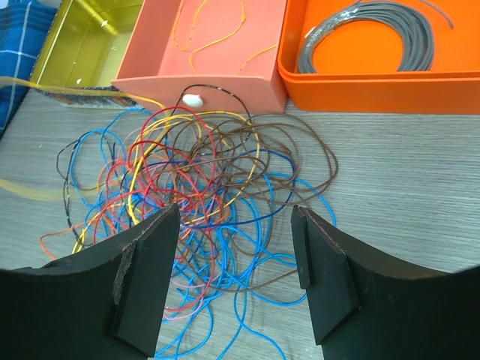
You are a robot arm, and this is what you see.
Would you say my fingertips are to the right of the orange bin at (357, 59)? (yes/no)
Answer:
no
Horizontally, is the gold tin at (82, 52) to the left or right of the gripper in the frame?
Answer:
left
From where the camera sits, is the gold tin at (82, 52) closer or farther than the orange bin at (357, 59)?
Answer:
farther
